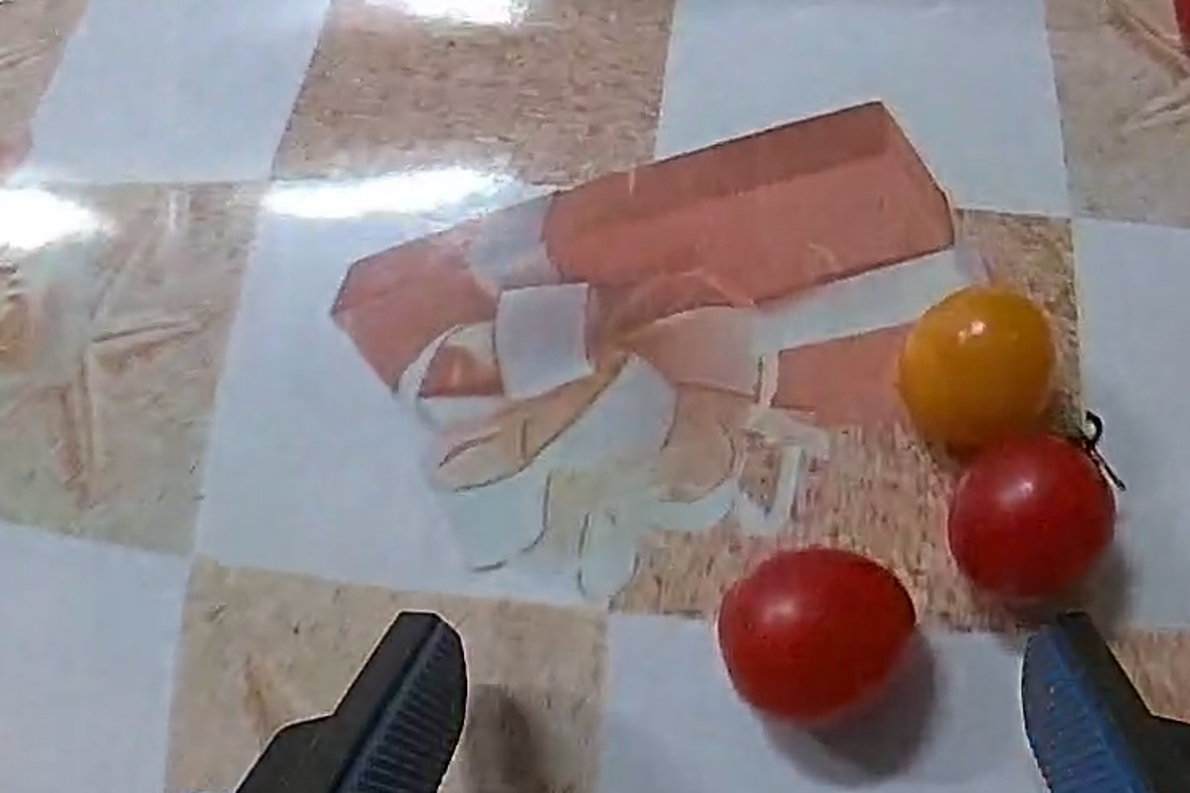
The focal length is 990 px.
For a two-finger grasp, how wide is the red cherry tomato at (1031, 520), in inches? -> About 0.8 in
What is the depth value of the red cherry tomato at (1031, 520), in inches? -> About 4.6 in
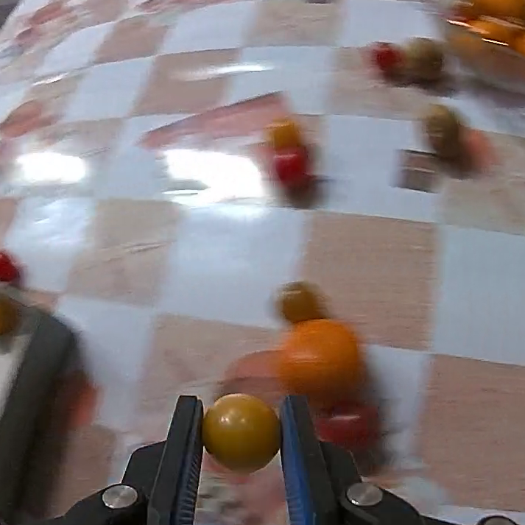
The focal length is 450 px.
For a two-finger grasp, how wide is the small orange-yellow round fruit at (243, 433), in inches? -> About 0.8 in
What is the depth value of the small orange-yellow round fruit at (243, 433), in inches? -> About 4.2 in
